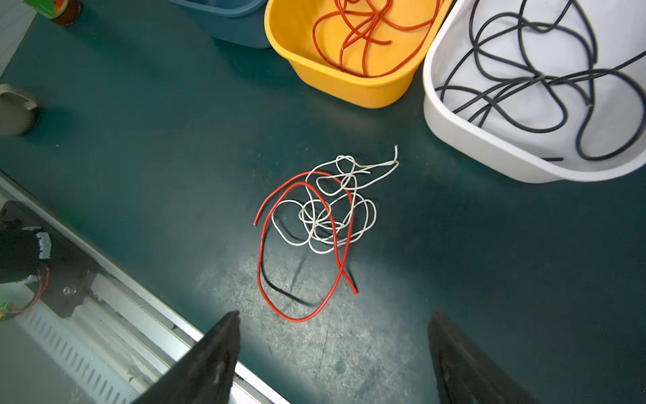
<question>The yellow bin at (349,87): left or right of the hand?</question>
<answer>For the yellow bin at (349,87), it's right.</answer>
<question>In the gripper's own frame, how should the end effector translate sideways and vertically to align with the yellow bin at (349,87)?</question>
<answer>It's 18 mm to the right and 79 mm up.</answer>
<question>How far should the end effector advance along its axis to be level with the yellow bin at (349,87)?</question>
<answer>Roughly 183 mm ahead of the tips.</answer>
